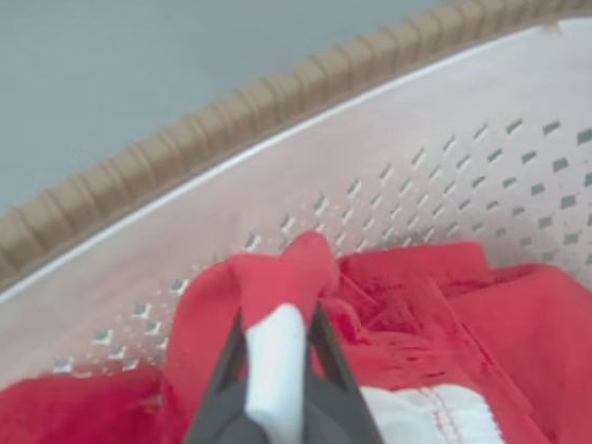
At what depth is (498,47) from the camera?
0.149 metres

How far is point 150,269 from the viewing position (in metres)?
0.149

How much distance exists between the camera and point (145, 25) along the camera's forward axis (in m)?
0.325

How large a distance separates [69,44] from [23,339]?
236mm

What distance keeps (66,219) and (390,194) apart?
0.373 feet

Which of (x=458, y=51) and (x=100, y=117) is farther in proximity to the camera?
(x=100, y=117)

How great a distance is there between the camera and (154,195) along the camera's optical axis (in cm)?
12.7

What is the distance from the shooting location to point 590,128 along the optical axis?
0.167 meters

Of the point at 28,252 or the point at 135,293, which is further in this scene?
the point at 135,293

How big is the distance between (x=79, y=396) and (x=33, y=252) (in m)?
0.065

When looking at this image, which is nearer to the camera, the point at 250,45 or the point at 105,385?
the point at 105,385

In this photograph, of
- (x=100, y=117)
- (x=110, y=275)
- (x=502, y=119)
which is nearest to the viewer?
(x=110, y=275)

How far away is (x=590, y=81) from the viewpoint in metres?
0.156

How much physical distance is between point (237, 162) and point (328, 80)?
0.031m

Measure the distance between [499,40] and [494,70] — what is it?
10mm

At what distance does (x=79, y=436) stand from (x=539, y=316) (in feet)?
0.508

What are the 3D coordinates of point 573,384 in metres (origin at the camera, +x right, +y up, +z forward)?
(0.090, -0.053, 0.166)

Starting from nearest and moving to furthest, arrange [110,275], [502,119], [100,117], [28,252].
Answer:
1. [28,252]
2. [110,275]
3. [502,119]
4. [100,117]

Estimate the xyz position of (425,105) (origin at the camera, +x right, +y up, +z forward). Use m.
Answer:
(0.039, 0.035, 0.159)

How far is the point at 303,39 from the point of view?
333mm

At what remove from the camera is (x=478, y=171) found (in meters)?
0.190

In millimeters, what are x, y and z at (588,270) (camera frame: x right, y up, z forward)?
(112, -19, 197)

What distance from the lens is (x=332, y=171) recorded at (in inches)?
6.50
